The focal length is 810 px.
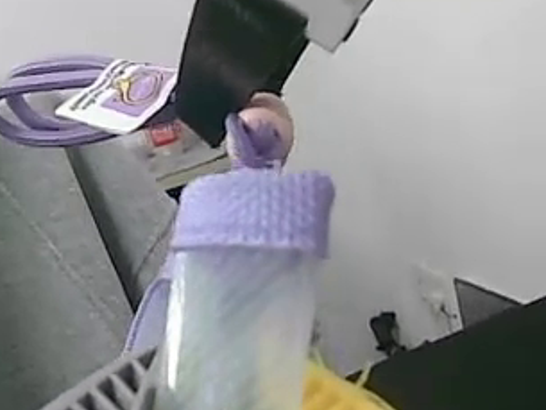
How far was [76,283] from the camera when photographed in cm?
53.0

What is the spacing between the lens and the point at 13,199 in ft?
1.69

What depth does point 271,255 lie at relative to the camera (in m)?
0.14

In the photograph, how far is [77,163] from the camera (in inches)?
21.41

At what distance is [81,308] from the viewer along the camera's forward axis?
1.740 ft

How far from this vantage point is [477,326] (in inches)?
19.85

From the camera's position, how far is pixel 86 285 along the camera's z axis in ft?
1.75

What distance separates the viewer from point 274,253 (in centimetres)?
14.2
